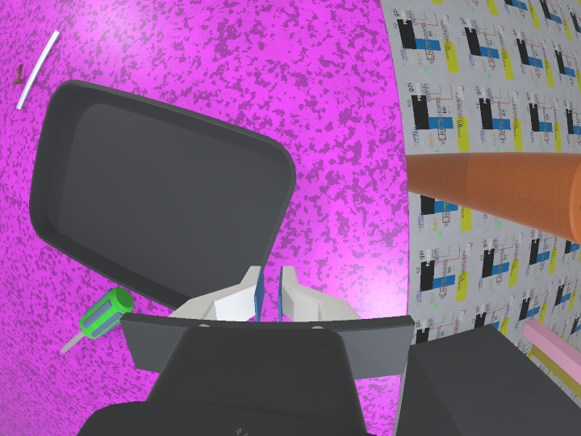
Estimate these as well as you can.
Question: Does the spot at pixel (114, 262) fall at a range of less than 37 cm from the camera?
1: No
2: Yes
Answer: 2

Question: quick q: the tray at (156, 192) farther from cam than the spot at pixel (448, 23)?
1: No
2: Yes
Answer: 1

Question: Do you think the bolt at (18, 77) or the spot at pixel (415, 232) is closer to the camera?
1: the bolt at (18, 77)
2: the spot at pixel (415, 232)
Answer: 1

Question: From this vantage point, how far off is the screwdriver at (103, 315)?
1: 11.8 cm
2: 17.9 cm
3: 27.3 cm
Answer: 2

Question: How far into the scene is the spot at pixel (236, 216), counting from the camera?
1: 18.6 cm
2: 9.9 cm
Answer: 1

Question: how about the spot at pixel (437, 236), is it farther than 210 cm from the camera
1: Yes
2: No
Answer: 2

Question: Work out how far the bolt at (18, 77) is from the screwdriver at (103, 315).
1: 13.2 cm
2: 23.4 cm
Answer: 2

